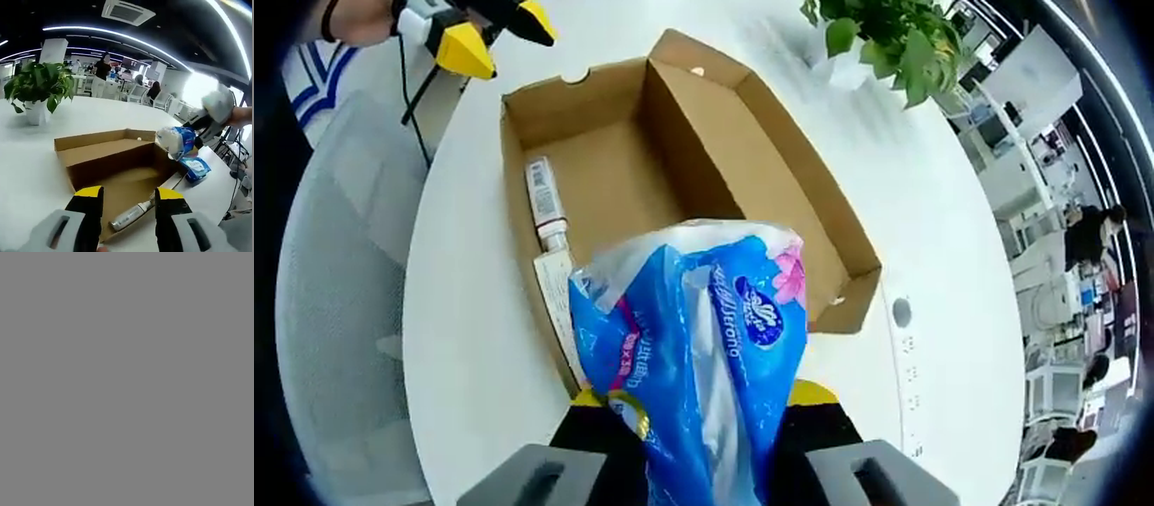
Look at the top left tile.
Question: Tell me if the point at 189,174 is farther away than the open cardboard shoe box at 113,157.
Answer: Yes.

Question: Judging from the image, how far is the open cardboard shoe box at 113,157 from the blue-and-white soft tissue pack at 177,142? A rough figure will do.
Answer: roughly 158 mm

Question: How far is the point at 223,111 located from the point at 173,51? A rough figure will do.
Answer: It comes to 4687 mm.

